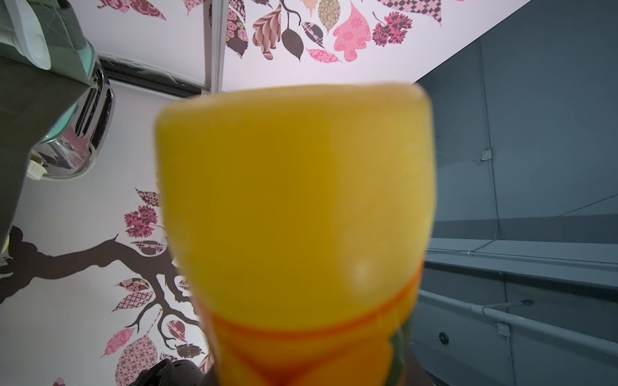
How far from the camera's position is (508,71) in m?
2.200

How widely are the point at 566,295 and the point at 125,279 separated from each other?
97.14 inches

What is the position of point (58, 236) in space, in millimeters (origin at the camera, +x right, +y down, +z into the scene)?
(-648, 104, 604)

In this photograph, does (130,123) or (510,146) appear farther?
(510,146)

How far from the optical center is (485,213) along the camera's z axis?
7.265 ft

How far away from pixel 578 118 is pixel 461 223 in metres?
1.172

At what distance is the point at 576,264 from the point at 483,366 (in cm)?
106.7

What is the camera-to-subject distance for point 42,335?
573 mm

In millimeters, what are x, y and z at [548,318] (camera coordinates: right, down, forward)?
(1686, 827, 1621)

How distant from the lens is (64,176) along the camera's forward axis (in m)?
0.500

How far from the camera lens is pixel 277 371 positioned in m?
0.062

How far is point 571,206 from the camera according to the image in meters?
1.717

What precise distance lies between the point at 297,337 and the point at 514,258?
2164mm

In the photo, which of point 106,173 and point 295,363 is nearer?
point 295,363

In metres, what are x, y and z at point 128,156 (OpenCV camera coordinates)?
(-0.536, -0.102, 0.686)

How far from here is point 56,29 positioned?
216 mm

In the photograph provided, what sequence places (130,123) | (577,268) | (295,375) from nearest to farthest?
(295,375) → (130,123) → (577,268)

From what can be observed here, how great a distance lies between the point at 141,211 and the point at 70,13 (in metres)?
0.566

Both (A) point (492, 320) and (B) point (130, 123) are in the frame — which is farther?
(A) point (492, 320)

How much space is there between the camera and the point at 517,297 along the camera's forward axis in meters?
1.786

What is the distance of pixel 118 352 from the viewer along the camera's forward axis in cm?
62.2

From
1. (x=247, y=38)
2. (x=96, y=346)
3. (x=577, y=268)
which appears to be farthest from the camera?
(x=577, y=268)

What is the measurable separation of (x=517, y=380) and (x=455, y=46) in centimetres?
229.7
